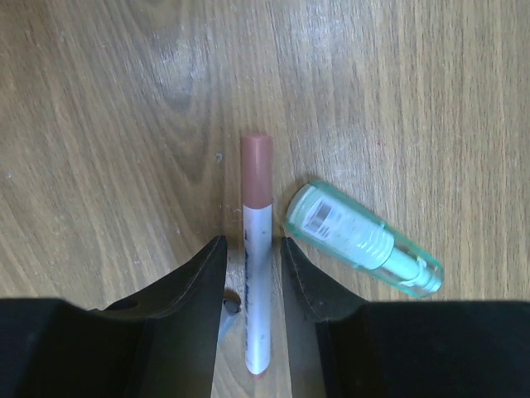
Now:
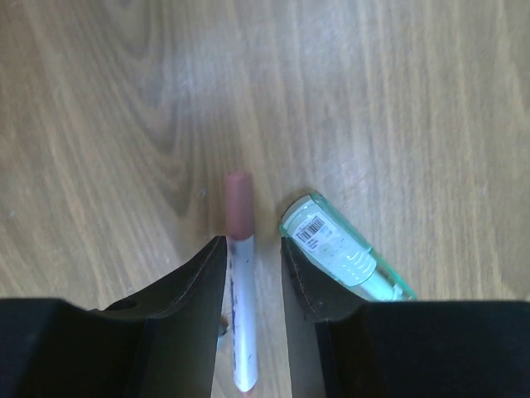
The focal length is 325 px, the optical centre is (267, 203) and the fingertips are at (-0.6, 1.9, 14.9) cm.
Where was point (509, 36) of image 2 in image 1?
out of view
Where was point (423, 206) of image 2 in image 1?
[451, 178]
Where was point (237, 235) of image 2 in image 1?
[254, 203]
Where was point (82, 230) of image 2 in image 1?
[86, 196]
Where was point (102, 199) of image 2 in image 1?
[109, 162]
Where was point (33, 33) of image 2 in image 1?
out of view
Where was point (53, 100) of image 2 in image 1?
[57, 49]
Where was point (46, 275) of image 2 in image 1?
[46, 246]
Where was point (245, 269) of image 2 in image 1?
[261, 241]
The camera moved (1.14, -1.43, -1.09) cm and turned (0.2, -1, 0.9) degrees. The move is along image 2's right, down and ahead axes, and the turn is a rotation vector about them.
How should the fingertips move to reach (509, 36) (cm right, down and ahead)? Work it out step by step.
Match in image 1: out of view, so can't triangulate
Depth by eye ≈ 14.2 cm
Right of the camera = (x - centre x) × depth / focal length = (509 - 267) × 14.2 / 325 = 10.6 cm
Down from the camera = (y - centre y) × depth / focal length = (36 - 203) × 14.2 / 325 = -7.3 cm
From the fingertips = (right, down, depth) - fingertips = (10.6, -7.3, 14.2) - (-0.6, 1.9, 14.9) = (11.2, -9.2, -0.7) cm
Between the fingers? no
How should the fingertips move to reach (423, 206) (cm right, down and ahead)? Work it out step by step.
Match in image 1: (451, 178)
Lens distortion: small
Without the rotation = (451, 178) rotated by (-0.2, 1, -0.9) degrees = (458, 176)
Shift in x = 458 - 423 = 35 px
Pixels from centre = 458 - 267 = 191 px
Depth = (focal length × move right - pixels from centre × move ahead) / shift = (325 × 1.14 - 191 × (-1.09)) / 35 = (370.5 - (-208.19)) / 35 = 578.69 / 35 = 16.5 cm
Right of the camera = (x - centre x) × depth / focal length = (423 - 267) × 16.5 / 325 = 7.9 cm
Down from the camera = (y - centre y) × depth / focal length = (206 - 203) × 16.5 / 325 = 0.2 cm
From the fingertips = (right, down, depth) - fingertips = (7.9, 0.2, 16.5) - (-0.6, 1.9, 14.9) = (8.5, -1.7, 1.6) cm
Between the fingers? no
